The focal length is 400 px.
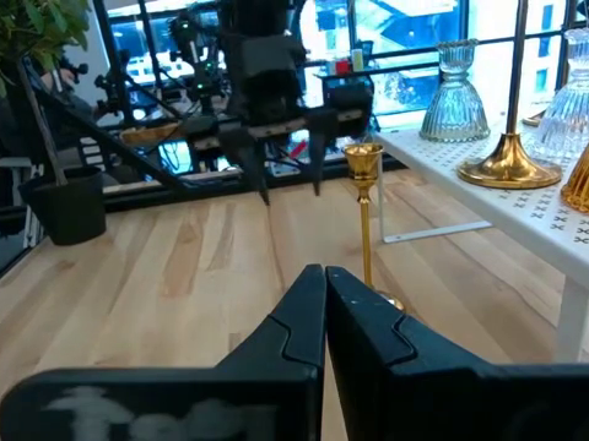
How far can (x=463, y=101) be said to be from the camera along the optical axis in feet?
1.268

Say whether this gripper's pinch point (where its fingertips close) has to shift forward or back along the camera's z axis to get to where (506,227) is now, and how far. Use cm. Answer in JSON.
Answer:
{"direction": "forward", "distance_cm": 11.7}

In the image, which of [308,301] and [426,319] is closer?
[308,301]

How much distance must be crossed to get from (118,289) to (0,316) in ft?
0.414

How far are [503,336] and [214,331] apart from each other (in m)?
0.254

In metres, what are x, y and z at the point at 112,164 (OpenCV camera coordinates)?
(-0.344, -0.105, 0.749)

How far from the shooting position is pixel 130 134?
1653mm

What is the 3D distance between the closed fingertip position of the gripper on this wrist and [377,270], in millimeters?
348

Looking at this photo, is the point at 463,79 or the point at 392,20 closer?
the point at 463,79

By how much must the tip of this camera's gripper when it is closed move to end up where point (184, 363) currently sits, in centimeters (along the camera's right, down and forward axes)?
(-10.4, 10.4, 23.0)

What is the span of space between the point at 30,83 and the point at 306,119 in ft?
1.464

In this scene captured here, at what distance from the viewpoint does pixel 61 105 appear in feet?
2.088

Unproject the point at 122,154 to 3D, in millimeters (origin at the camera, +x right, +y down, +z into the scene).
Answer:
(-308, -117, 710)

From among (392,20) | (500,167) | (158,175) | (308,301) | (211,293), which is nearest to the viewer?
(308,301)

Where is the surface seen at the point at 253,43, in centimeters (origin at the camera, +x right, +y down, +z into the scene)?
(-3.5, -15.0, 33.6)

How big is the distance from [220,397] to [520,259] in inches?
18.45

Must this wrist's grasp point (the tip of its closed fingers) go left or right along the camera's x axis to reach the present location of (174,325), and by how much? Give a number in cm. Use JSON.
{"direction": "left", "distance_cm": 12.9}

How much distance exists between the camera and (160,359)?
0.347m

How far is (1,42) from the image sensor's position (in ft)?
1.600

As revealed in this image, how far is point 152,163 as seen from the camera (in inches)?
28.80

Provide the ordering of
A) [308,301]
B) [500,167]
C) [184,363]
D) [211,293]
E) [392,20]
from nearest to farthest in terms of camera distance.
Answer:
[308,301] → [500,167] → [184,363] → [211,293] → [392,20]

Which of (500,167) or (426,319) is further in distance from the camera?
(426,319)

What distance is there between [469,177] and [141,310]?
34.3cm

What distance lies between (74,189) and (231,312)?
14.20 inches

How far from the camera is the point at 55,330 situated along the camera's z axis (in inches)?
15.98

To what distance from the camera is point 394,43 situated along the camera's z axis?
342.0 cm

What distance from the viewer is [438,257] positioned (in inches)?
17.80
